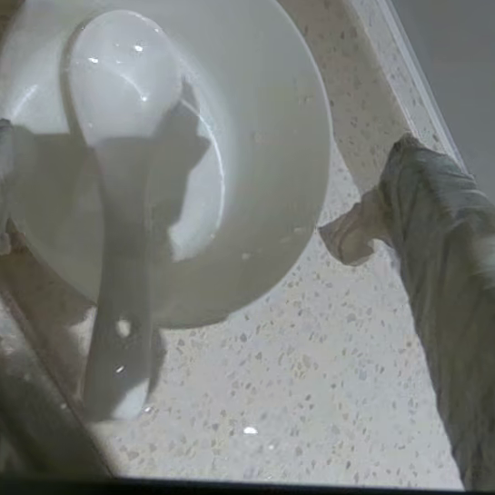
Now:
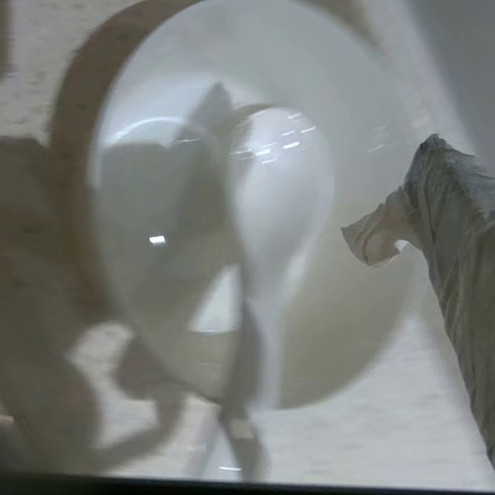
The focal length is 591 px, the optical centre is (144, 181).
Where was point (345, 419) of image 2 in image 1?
[330, 358]
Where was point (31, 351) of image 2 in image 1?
[53, 288]
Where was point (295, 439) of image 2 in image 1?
[285, 373]
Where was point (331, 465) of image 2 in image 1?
[317, 398]
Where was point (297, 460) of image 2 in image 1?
[286, 392]
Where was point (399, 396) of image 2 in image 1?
[379, 340]
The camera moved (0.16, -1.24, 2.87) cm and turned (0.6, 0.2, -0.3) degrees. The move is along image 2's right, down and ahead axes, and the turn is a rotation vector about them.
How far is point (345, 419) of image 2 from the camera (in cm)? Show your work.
Same point in image 1: (330, 358)
Lens distortion: small
Without the rotation = (330, 358) rotated by (-0.6, -0.2, 0.3) degrees = (327, 366)
Disparity in y = 366 - 419 = -53 px
Pixels from centre = 366 - 181 = 185 px
Depth = (focal length * move down - pixels from centre * move ahead) / disparity = (591 * (-1.24) - 185 * 2.87) / (-53) = (-732.84 - 530.95) / (-53) = -1263.79 / (-53) = 23.8 cm
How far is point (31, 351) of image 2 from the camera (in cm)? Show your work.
Same point in image 1: (53, 288)
Lens distortion: small
Without the rotation = (53, 288) rotated by (-0.6, -0.2, 0.3) degrees = (50, 294)
Disparity in y = 294 - 351 = -57 px
Pixels from centre = 294 - 181 = 113 px
Depth = (focal length * move down - pixels from centre * move ahead) / disparity = (591 * (-1.24) - 113 * 2.87) / (-57) = (-732.84 - 324.31) / (-57) = -1057.15 / (-57) = 18.5 cm
